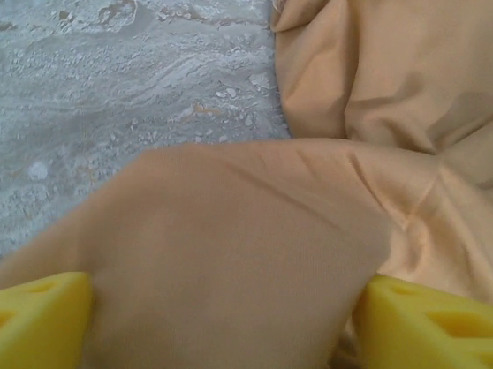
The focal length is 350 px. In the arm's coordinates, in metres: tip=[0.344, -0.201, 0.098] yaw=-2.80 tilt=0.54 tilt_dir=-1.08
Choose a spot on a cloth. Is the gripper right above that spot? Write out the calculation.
Cloth: at (231, 256)
Where the gripper would land: (219, 292)
Error right in the picture ≈ 0.003 m
Error up in the picture ≈ 0.009 m
Picture right, in the arm's axes = (cos(yaw), sin(yaw)) = (cos(-2.80), sin(-2.80)) = (-0.942, -0.335)
Picture up, in the arm's axes = (-sin(yaw), cos(yaw)) = (0.335, -0.942)
Move = error right · picture right + error up · picture up = 0.003 · (-0.942, -0.335) + 0.009 · (0.335, -0.942) = (0.000, -0.009) m
Target = tip + move = (0.344, -0.201) + (0.000, -0.009) = (0.344, -0.210) m
Distance to move = √(0.000² + (-0.009)²) = 0.009 m
Lined up (within 0.02 m)? 0.009 < 0.02, so yes
